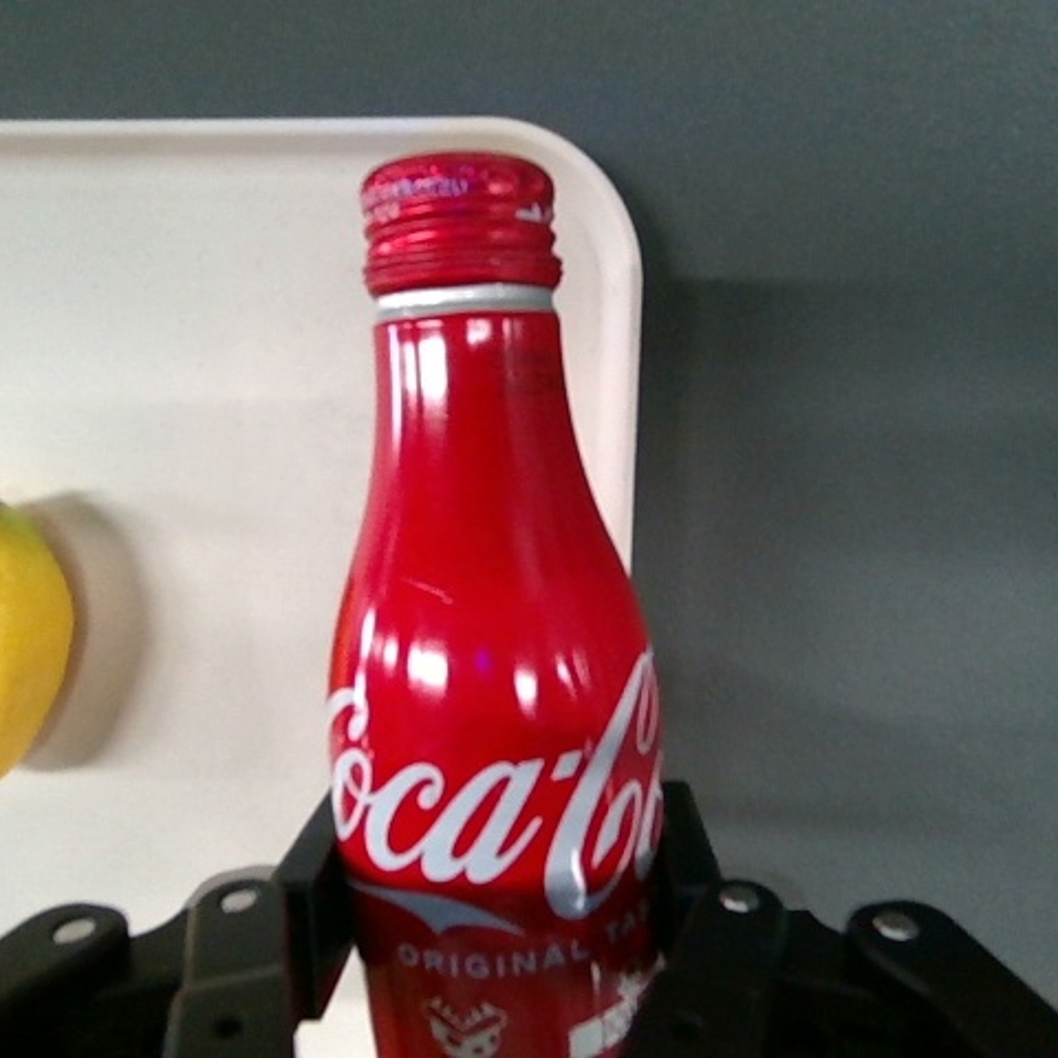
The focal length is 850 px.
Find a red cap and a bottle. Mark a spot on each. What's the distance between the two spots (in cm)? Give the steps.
Red cap: pixel (459, 219), depth ≈ 10.9 cm
Bottle: pixel (492, 684), depth ≈ 10.9 cm
Gap across the image ≈ 6.0 cm
Depth gap = 10.9 - 10.9 = 0.0 cm
Straight-line distance = sqrt(gap across the image^2 + depth gap^2) = sqrt(6.0^2 + 0.0^2) = 6.0 cm
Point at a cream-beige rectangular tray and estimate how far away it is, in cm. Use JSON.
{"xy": [106, 320], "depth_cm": 21.6}
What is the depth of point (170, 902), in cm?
24.4
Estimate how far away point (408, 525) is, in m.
0.11
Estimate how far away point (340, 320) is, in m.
0.21
